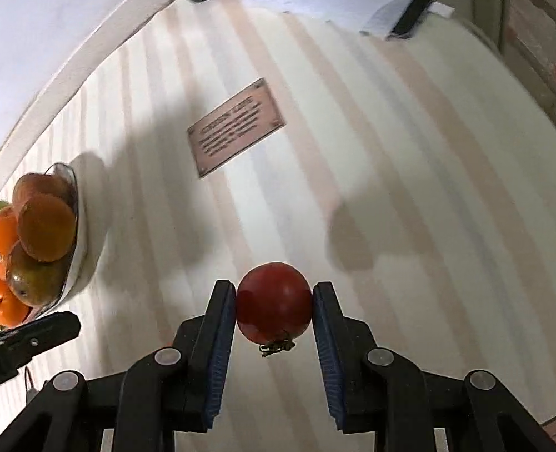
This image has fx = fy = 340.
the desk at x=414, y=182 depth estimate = 17.2 centimeters
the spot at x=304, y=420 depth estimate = 17.3 centimeters
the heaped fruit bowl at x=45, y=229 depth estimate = 22.8 centimeters
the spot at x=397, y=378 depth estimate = 7.2 centimeters
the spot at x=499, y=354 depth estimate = 13.5 centimeters
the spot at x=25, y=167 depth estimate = 42.4 centimeters
